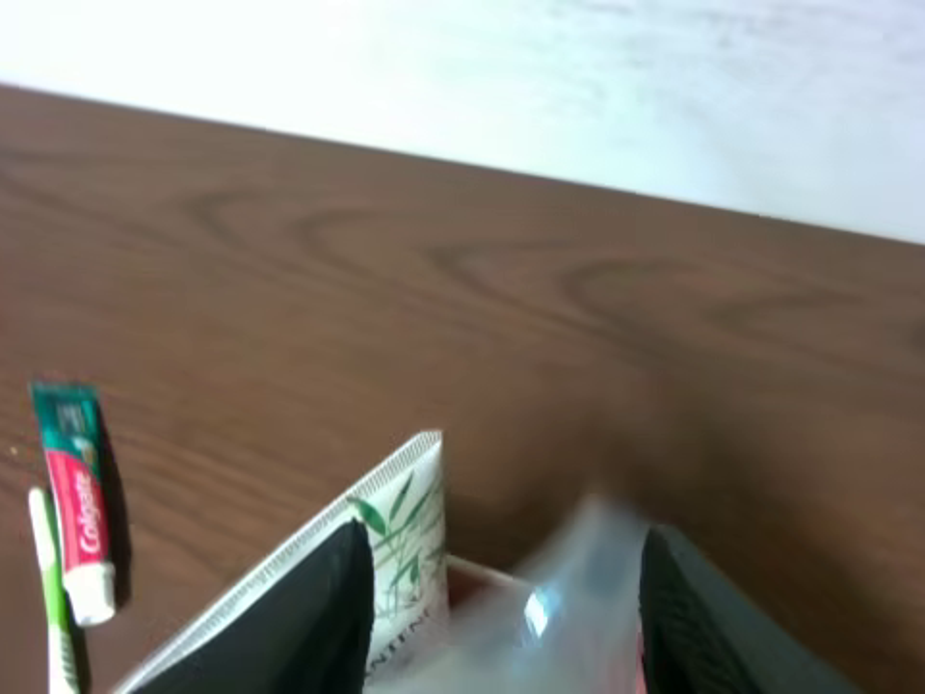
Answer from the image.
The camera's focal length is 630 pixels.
Moving straight along its axis, the tool tip reaches the level of the toothpaste tube at (x=64, y=401) after 24.4 cm.
For the fingers to line up with the toothpaste tube at (x=64, y=401), the hand should shift 26.2 cm to the left.
